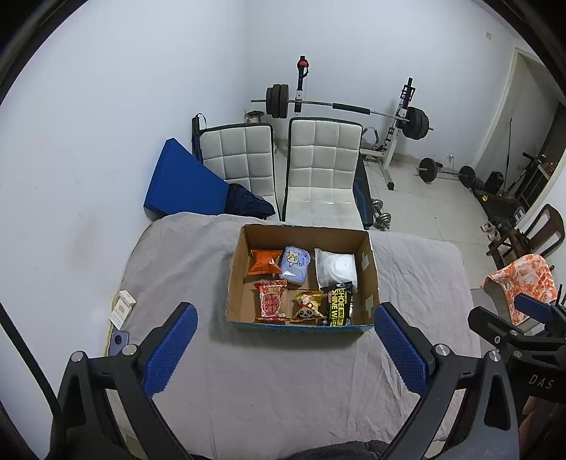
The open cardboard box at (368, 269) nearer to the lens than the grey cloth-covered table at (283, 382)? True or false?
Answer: false
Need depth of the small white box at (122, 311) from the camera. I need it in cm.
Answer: 47 cm
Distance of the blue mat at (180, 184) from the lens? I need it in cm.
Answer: 76 cm
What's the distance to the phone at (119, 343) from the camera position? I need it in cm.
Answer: 43 cm
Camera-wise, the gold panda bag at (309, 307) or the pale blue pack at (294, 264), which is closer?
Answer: the gold panda bag
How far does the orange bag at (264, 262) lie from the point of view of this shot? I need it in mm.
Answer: 552 mm
